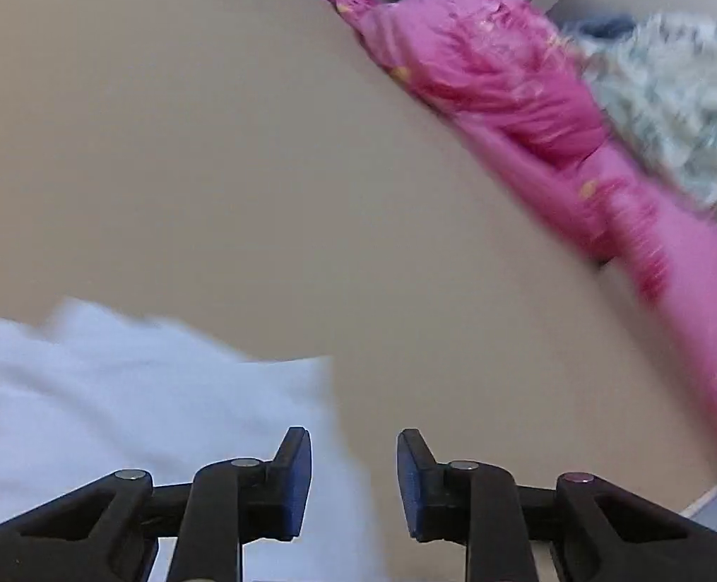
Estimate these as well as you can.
**i need the depth for the point at [463, 4]
Report lengths in mm. Answer in a sentence.**
That's 1246 mm.

**Assess if the point at [378, 54] is at a larger distance from the camera than the point at [630, 28]. Answer yes or no.**
no

**I need to know: is the point at [171, 226] over 200 mm from the camera? Answer yes or no.**
yes

**Identify whichever of the point at [116, 157] and the point at [239, 135] lies farther from the camera. Tell me briefly.**
Looks like the point at [239, 135].

**is the camera less than 200 mm away from the point at [341, 359]
Answer yes or no.**
no

